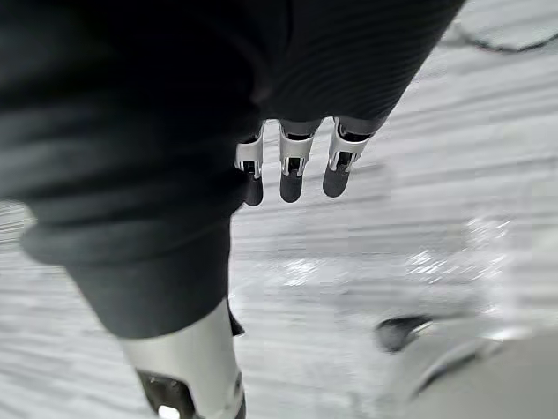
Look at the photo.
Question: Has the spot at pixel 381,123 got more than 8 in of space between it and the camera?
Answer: nope

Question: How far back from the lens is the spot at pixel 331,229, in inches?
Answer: 22.1 in

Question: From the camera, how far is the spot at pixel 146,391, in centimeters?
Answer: 6.5 cm

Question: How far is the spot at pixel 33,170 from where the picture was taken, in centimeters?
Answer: 4.3 cm

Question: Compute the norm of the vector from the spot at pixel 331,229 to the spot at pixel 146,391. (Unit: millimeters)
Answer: 516 mm

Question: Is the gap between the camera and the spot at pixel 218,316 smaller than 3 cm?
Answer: nope

